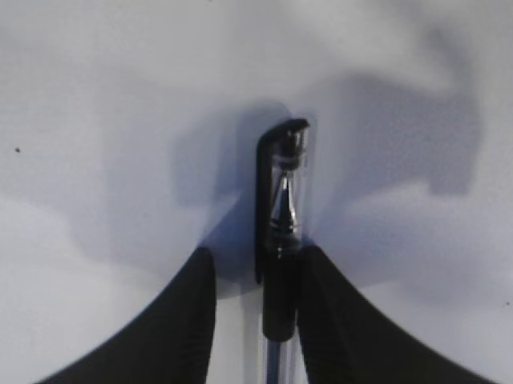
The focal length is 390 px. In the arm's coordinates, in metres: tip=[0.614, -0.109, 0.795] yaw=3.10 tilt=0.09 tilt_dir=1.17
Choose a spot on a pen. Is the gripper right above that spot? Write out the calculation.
Pen: pixel (284, 201)
Spot straight below the gripper: (254, 259)
Error right in the image ~ 0.008 m
Error up in the image ~ 0.024 m
Image right, in the arm's axes = (cos(yaw), sin(yaw)) = (cos(3.10), sin(3.10)) = (-0.999, 0.042)
Image up, in the arm's axes = (-sin(yaw), cos(yaw)) = (-0.042, -0.999)
Move = error right * image right + error up * image up = 0.008 * (-0.999, 0.042) + 0.024 * (-0.042, -0.999) = (-0.009, -0.024) m
Goal = tip + move = (0.614, -0.109) + (-0.009, -0.024) = (0.605, -0.133) m
Distance to move = sqrt((-0.009)**2 + (-0.024)**2) = 0.026 m
Lined up (within 0.02 m)? 0.026 >= 0.02, so no
